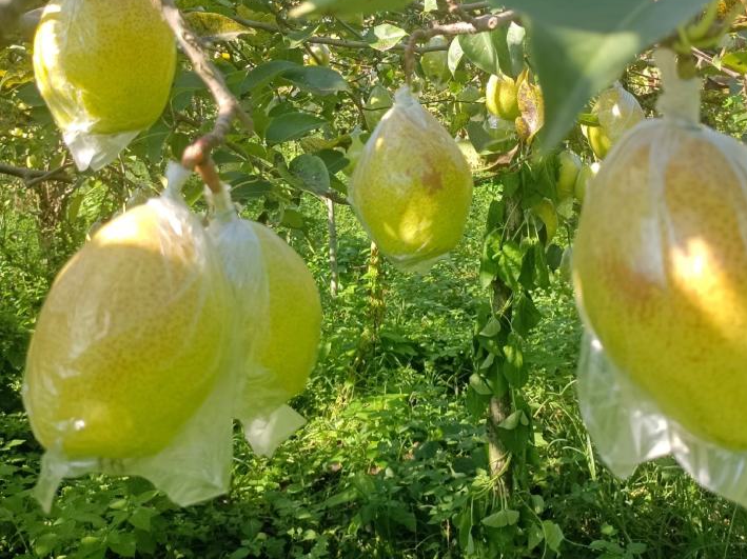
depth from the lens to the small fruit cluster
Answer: 409 mm.
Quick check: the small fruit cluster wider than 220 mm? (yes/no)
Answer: No.
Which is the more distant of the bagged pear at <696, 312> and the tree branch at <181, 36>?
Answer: The tree branch.
